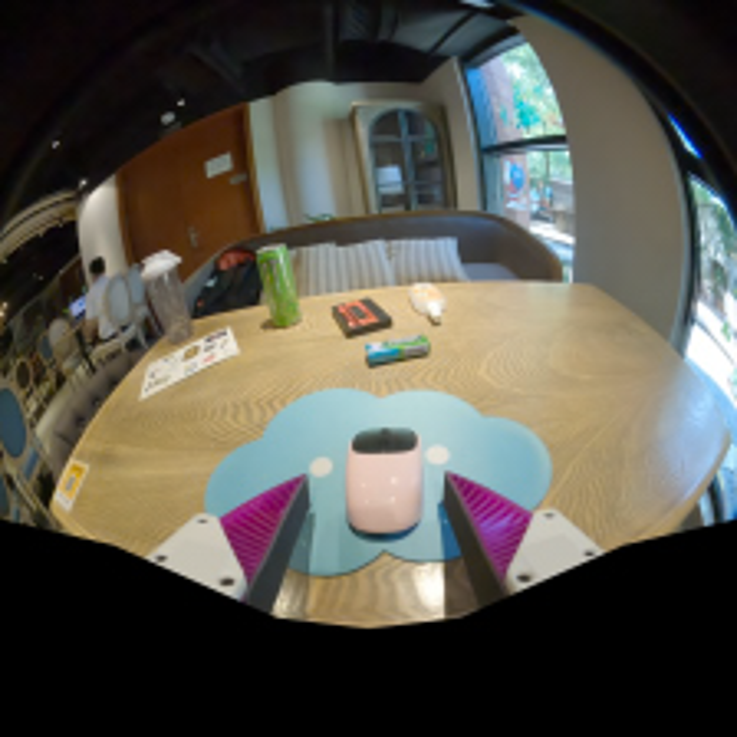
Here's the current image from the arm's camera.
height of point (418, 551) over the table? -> About 0.0 inches.
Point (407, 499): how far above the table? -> About 1.1 inches.
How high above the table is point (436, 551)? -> About 0.0 inches.
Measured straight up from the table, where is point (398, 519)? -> About 0.9 inches.
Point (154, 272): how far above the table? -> About 7.0 inches.
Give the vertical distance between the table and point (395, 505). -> About 1.1 inches.
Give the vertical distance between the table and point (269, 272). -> About 4.3 inches.
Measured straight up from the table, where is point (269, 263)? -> About 4.9 inches.
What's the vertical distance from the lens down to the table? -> About 8.1 inches.
